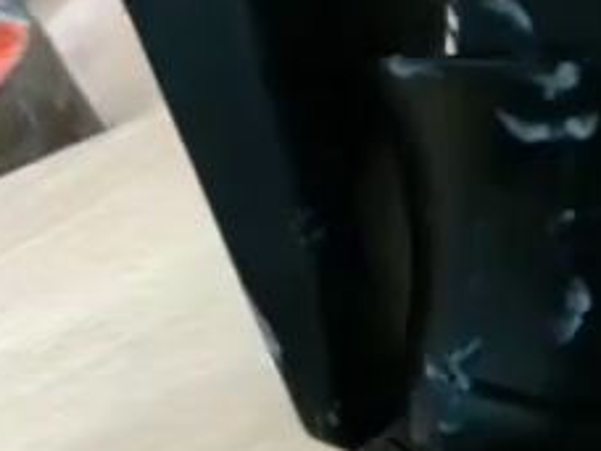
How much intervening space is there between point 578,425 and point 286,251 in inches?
1.08

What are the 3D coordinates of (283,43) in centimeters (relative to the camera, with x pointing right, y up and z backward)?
(-0.1, 1.4, -6.4)

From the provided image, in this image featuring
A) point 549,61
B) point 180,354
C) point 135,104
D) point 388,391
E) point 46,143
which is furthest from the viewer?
point 135,104

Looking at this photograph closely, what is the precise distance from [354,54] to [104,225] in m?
0.17

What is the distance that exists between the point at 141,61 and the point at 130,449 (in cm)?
30.1

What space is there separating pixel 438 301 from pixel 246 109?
22 millimetres

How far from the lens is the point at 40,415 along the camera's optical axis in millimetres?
204

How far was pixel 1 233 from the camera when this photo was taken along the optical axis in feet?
0.77

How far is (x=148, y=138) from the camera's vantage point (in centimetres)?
24.2

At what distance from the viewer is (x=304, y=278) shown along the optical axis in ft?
0.24

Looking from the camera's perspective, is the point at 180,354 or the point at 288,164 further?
the point at 180,354

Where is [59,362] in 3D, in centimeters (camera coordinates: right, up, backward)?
(-5.6, -3.2, -21.0)

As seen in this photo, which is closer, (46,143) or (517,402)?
(517,402)

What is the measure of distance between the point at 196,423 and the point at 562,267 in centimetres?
14.7

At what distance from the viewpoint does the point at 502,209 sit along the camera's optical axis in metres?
0.06

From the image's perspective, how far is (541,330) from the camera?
64 mm

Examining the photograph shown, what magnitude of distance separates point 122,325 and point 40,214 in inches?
1.69

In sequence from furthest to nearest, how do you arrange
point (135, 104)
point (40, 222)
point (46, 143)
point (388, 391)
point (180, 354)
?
point (135, 104) → point (46, 143) → point (40, 222) → point (180, 354) → point (388, 391)

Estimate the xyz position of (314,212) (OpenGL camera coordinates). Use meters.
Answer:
(0.001, 0.001, -0.069)

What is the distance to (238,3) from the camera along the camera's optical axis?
63 millimetres

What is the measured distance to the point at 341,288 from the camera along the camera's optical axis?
2.86 inches

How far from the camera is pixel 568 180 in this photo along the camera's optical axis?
59mm

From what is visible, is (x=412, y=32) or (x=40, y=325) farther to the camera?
(x=40, y=325)
